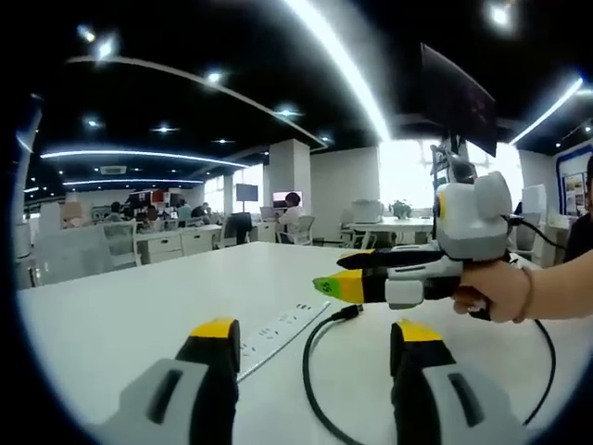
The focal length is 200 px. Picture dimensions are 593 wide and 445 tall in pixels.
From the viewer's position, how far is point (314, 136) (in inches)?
166.24

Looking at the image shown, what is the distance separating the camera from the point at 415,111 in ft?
9.675

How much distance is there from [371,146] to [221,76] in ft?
12.971

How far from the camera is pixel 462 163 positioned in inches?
25.16

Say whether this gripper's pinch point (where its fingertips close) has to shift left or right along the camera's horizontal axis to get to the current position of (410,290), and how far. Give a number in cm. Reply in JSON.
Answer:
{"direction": "right", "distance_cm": 8.5}

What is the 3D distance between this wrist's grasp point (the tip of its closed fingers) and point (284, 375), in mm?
96

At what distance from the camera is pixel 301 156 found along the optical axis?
14.468ft

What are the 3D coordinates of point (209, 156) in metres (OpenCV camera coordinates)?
(-2.963, -2.104, 4.883)

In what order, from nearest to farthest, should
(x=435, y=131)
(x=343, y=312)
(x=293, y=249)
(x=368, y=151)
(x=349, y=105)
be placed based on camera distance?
(x=343, y=312) < (x=293, y=249) < (x=349, y=105) < (x=435, y=131) < (x=368, y=151)

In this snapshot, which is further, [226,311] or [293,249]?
[293,249]

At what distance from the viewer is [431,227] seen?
63.35 inches

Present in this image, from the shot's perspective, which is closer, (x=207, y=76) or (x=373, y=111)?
(x=207, y=76)

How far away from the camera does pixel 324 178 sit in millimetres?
5462

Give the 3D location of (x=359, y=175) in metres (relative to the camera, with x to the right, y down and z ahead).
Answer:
(1.276, -1.383, 4.911)

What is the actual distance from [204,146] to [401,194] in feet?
16.899

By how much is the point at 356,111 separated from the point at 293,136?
176.7 centimetres

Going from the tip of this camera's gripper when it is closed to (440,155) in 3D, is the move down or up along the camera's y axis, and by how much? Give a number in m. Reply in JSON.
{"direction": "up", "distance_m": 0.694}

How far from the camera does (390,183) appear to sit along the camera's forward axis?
4.486 metres

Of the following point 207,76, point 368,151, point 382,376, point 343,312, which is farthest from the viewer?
point 368,151

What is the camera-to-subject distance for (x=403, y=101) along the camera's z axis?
8.811 feet

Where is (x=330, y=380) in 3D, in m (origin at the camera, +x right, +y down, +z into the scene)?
(0.017, 0.140, 0.139)

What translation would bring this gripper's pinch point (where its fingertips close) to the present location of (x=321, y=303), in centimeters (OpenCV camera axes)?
(1.8, 7.1, 17.6)

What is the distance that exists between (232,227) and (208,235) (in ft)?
0.989

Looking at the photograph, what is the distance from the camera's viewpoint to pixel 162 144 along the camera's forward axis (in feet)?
11.354

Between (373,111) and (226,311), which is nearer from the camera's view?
(226,311)

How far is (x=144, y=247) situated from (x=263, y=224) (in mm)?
1778

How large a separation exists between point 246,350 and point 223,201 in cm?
635.7
